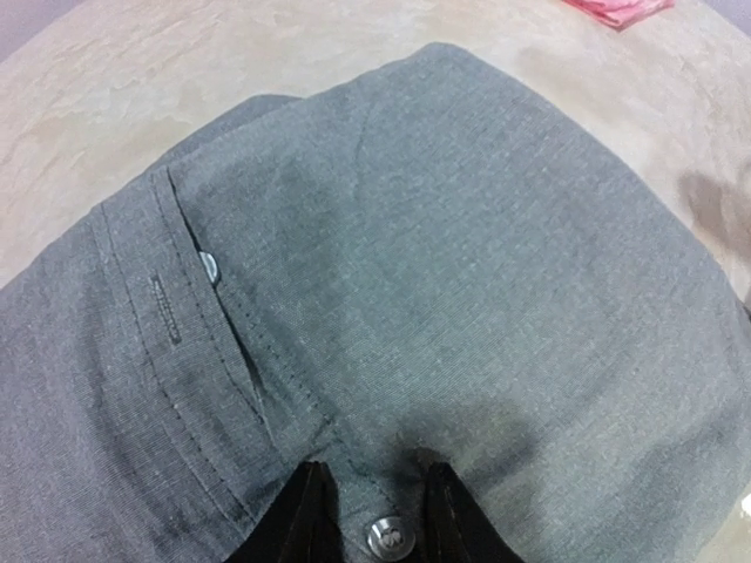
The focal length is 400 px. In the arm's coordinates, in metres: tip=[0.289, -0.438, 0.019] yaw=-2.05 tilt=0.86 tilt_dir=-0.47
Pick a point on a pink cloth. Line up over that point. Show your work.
Pink cloth: at (618, 14)
Where the gripper would land: (374, 482)
Error right in the image ≈ 0.169 m
Error up in the image ≈ 0.254 m
Image right, in the arm's axes = (cos(yaw), sin(yaw)) = (cos(-2.05), sin(-2.05)) = (-0.461, -0.887)
Image up, in the arm's axes = (-sin(yaw), cos(yaw)) = (0.887, -0.461)
Move = error right × image right + error up × image up = 0.169 × (-0.461, -0.887) + 0.254 × (0.887, -0.461) = (0.147, -0.267) m
Goal = tip + move = (0.289, -0.438) + (0.147, -0.267) = (0.436, -0.705) m
Length of the move = √(0.147² + (-0.267)²) = 0.305 m
Already lined up (within 0.02 m)? 0.305 ≥ 0.02, so no
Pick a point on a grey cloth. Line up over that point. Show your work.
Grey cloth: at (454, 282)
Where the gripper would land: (374, 482)
Error right in the image ≈ 0.022 m
Error up in the image ≈ 0.052 m
Image right, in the arm's axes = (cos(yaw), sin(yaw)) = (cos(-2.05), sin(-2.05)) = (-0.461, -0.887)
Image up, in the arm's axes = (-sin(yaw), cos(yaw)) = (0.887, -0.461)
Move = error right × image right + error up × image up = 0.022 × (-0.461, -0.887) + 0.052 × (0.887, -0.461) = (0.036, -0.043) m
Goal = tip + move = (0.289, -0.438) + (0.036, -0.043) = (0.325, -0.481) m
Length of the move = √(0.036² + (-0.043)²) = 0.056 m
Already lined up (within 0.02 m)? 0.056 ≥ 0.02, so no
